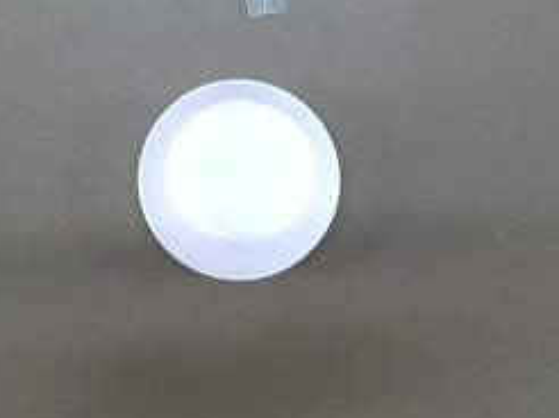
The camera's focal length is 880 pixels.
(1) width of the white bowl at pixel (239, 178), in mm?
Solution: 127 mm or so.
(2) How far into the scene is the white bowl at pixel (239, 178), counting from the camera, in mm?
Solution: That's 564 mm.
